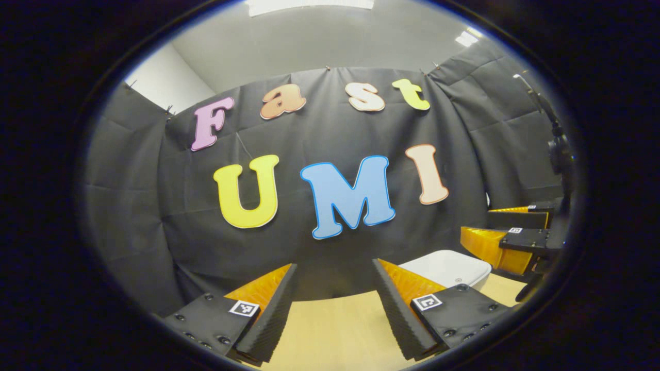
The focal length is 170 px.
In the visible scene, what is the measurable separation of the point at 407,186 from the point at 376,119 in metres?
0.32

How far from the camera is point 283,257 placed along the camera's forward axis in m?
0.55

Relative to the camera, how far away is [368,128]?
1.897 feet

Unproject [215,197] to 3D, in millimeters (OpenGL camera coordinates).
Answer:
(-463, -32, -558)

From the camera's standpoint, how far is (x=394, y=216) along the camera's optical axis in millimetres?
558

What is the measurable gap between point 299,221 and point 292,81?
27.98 inches

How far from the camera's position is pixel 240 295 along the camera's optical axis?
77 millimetres

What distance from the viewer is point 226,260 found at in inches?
21.36

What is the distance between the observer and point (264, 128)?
0.57 metres

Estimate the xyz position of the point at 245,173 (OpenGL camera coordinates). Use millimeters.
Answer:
(-318, 74, -563)

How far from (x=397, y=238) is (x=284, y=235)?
1.353 feet

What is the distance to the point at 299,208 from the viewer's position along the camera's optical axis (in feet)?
1.88

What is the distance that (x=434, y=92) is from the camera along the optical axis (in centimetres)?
54.5

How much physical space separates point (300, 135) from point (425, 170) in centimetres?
49.4

